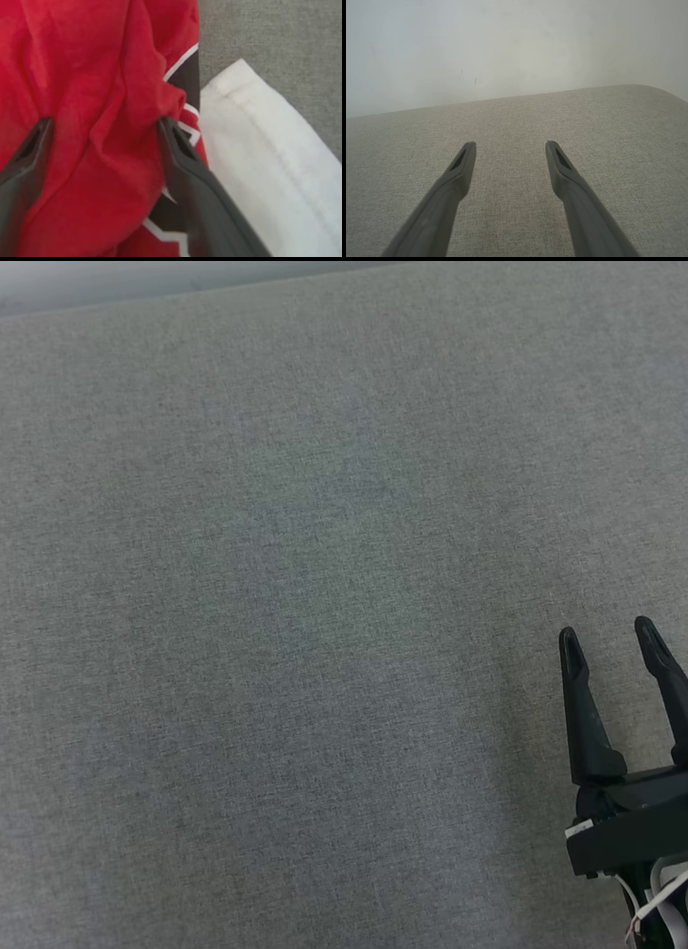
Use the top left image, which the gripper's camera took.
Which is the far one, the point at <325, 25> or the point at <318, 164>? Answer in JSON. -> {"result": "point at <325, 25>"}
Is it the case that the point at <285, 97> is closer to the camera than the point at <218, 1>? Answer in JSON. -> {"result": true}
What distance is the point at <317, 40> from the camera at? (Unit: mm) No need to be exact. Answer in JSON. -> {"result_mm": 134}
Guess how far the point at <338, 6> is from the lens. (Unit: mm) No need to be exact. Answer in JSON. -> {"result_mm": 142}
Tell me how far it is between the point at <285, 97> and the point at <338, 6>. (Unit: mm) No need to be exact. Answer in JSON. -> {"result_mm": 60}
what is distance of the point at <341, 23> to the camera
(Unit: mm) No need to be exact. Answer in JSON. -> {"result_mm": 138}
